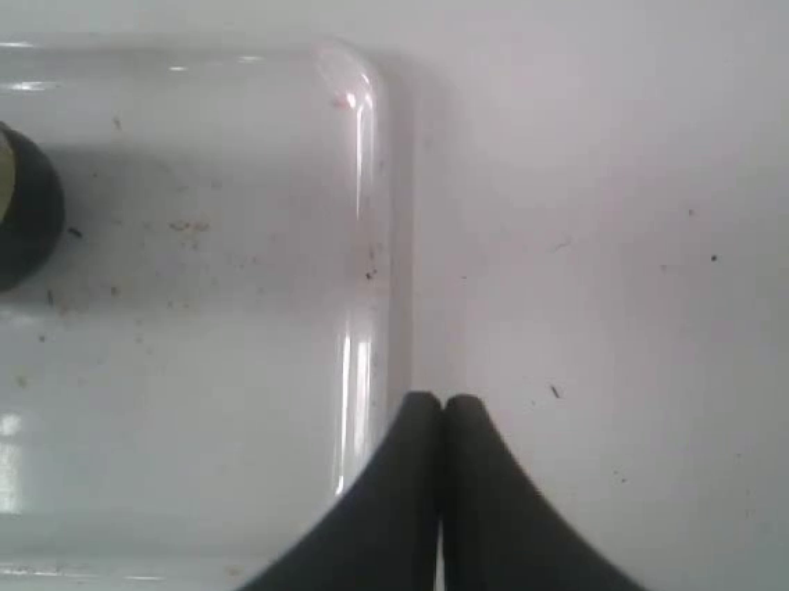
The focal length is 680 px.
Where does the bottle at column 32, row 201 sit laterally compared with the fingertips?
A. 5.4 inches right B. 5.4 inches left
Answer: B
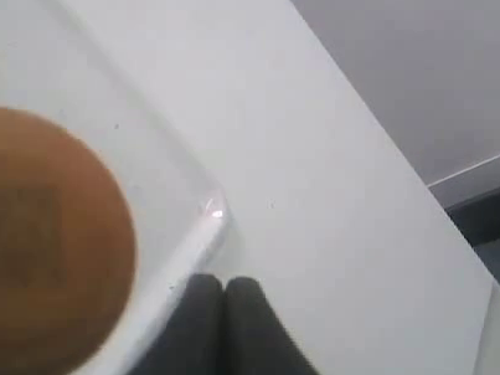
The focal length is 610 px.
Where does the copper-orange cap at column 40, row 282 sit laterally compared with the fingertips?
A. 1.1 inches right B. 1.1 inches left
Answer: B
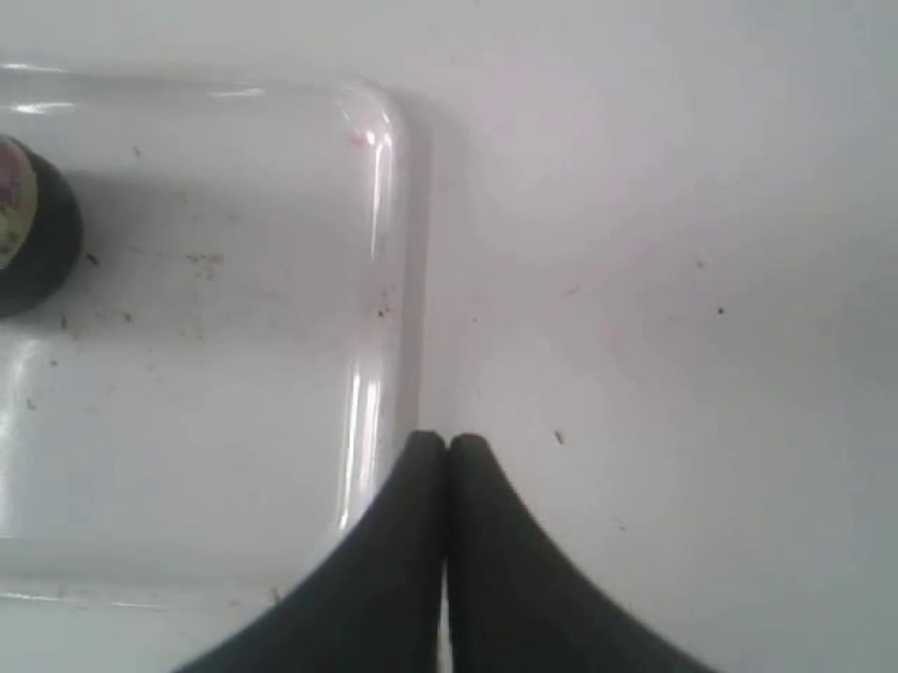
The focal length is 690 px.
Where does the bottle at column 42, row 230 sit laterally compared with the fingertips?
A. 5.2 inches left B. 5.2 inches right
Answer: A
